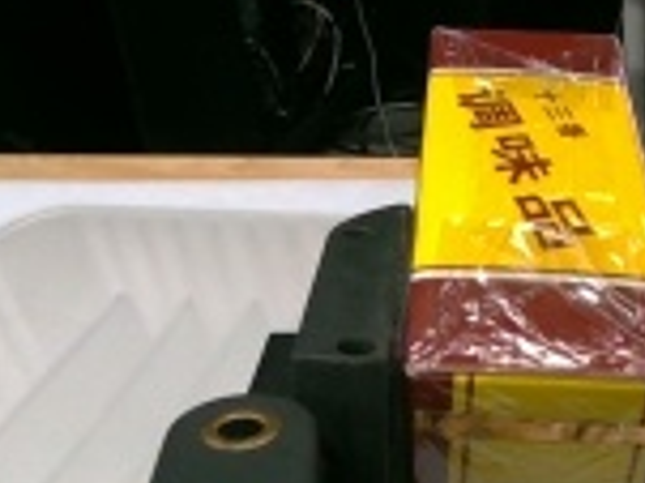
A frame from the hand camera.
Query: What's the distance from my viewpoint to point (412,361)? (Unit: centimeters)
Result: It's roughly 7.4 cm from the lens.
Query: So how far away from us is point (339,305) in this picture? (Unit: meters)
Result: About 0.083 m from the camera.
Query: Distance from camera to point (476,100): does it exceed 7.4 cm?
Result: Yep.
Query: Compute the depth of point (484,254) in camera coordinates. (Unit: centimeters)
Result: I'd say 8.2 cm.
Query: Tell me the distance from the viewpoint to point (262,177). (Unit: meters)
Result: Close to 0.585 m.
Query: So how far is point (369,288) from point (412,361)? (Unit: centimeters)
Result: It's about 1.4 cm.
